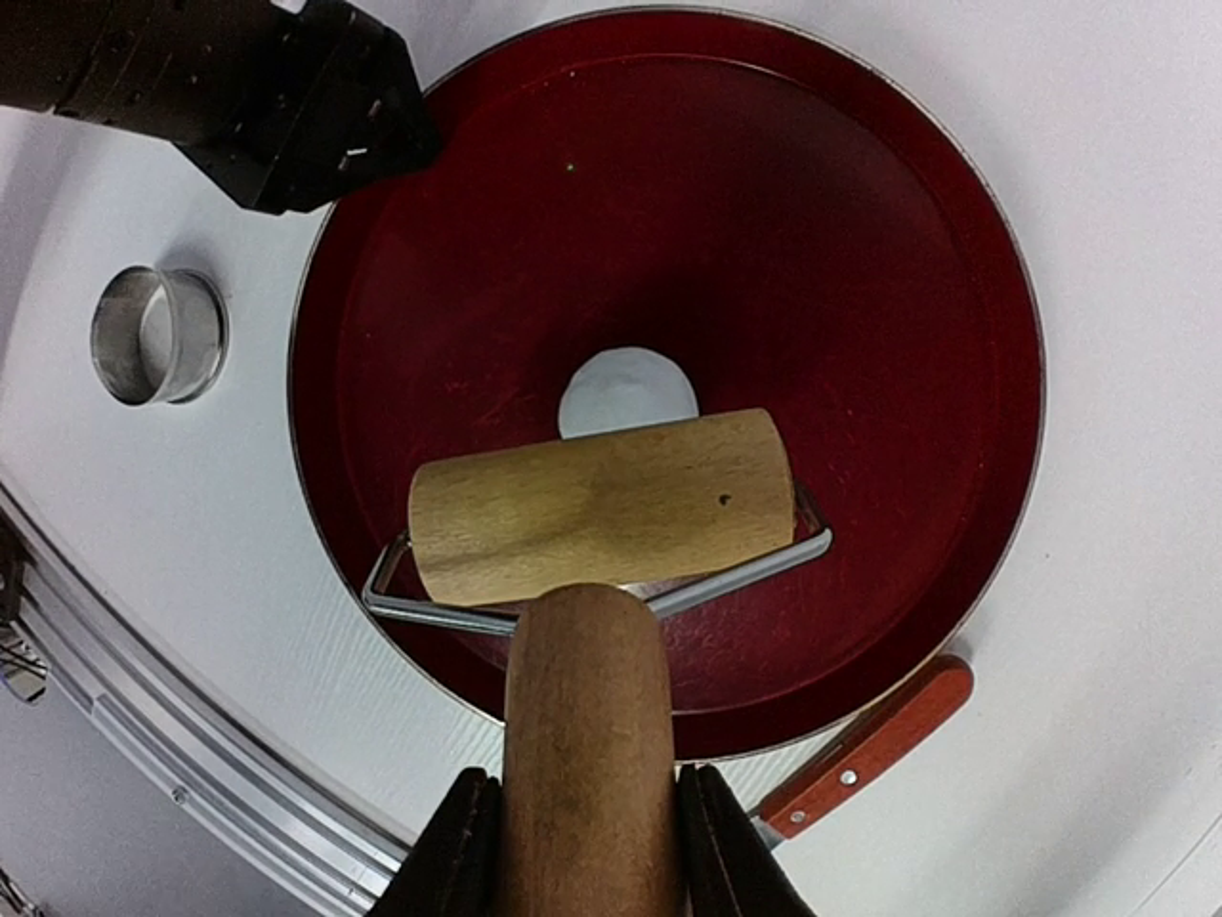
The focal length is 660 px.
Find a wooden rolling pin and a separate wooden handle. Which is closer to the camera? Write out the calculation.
Wooden rolling pin: pixel (690, 497), depth ~ 15.3 cm
Separate wooden handle: pixel (936, 692), depth ~ 24.2 cm
Depths: 15.3 < 24.2
Answer: wooden rolling pin
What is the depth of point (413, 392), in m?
0.270
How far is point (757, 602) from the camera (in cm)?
26.0
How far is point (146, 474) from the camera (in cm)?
30.6
